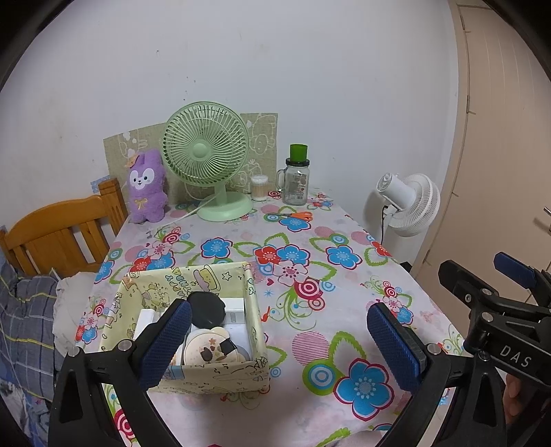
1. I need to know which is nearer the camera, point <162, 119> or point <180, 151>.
Pretty sure it's point <180, 151>.
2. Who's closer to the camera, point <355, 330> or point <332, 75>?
Point <355, 330> is the nearer one.
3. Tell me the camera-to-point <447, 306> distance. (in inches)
It's roughly 41 inches from the lens.
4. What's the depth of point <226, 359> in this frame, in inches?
Maybe 9 inches.
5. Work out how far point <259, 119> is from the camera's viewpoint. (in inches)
24 inches, roughly.
